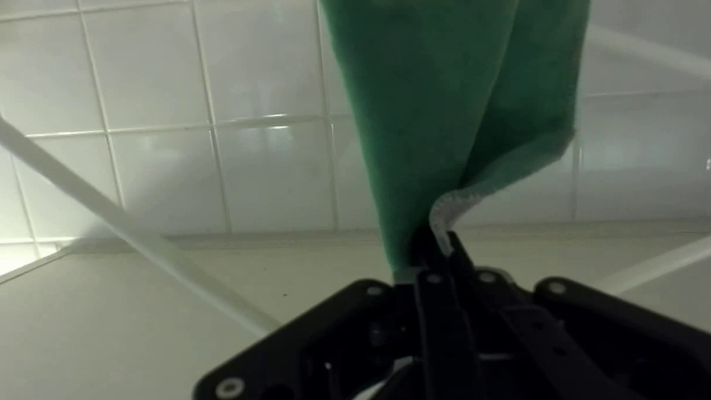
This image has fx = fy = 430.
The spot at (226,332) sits 29 centimetres from the camera.
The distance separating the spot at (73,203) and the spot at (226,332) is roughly 27 centimetres.
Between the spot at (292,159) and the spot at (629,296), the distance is 29 centimetres.
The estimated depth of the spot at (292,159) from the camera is 40 centimetres.
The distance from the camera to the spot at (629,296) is 30 centimetres.
